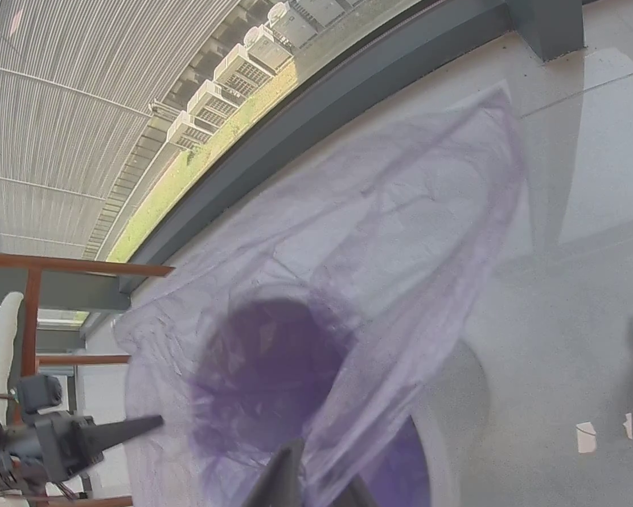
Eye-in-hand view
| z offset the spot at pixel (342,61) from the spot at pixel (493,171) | 15 centimetres |
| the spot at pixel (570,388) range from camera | 22 centimetres |
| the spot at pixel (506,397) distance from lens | 26 centimetres |
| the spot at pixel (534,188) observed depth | 28 centimetres |
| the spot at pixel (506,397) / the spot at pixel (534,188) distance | 23 centimetres |
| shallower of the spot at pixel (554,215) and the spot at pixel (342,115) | the spot at pixel (554,215) |
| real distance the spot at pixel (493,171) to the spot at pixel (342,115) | 26 centimetres |
